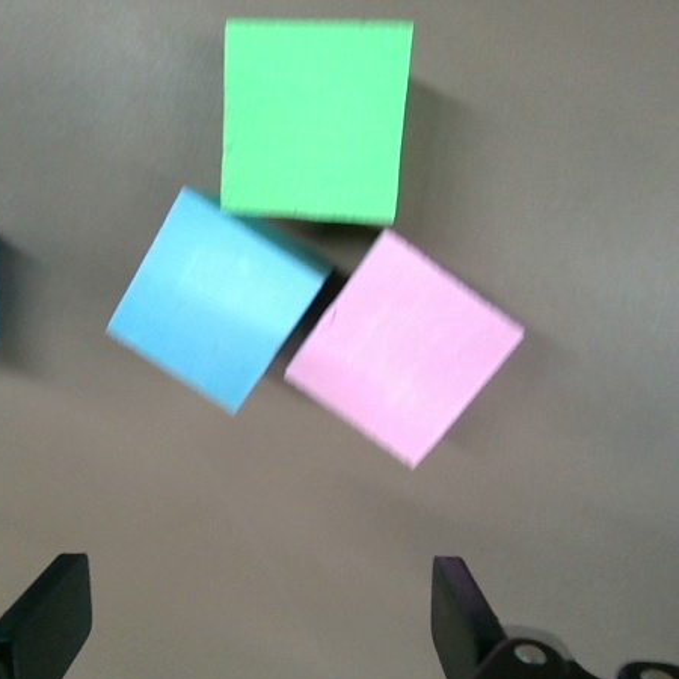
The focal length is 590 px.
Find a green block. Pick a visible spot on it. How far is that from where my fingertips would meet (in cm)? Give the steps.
Where the fingertips would meet: pixel (260, 589), depth ≈ 16.4 cm
Green block: pixel (314, 86), depth ≈ 18.8 cm
Ahead = object depth - fingertip depth = 18.8 - 16.4 = 2.4 cm
Right of the fingertips ≈ 1.6 cm
Down from the fingertips ≈ -15.3 cm
Distance = sqrt(ahead^2 + right^2 + down^2) = sqrt(2.4^2 + 1.6^2 + (-15.3)^2) = 15.6 cm
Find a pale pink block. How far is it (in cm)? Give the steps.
Position in the image: (408, 343)
Opposite edges: (350, 423), (456, 280)
Size in pixels = sqrt((456 - 350)^2 + (423 - 280)^2) = 178 px
Real size ≈ 6.4 cm
Distance from the camera = focal length * real size / size in pixels = 590 * 6.4 / 178 = 21.2 cm
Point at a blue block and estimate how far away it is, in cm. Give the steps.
Position in the image: (221, 293)
Opposite edges: (148, 253), (284, 341)
Size in pixels = sqrt((284 - 148)^2 + (341 - 253)^2) = 162 px
Real size ≈ 5.9 cm
Distance from the camera = focal length * real size / size in pixels = 590 * 5.9 / 162 = 21.5 cm
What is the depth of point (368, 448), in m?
0.28
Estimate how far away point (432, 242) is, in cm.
25.4
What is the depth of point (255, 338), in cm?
21.5
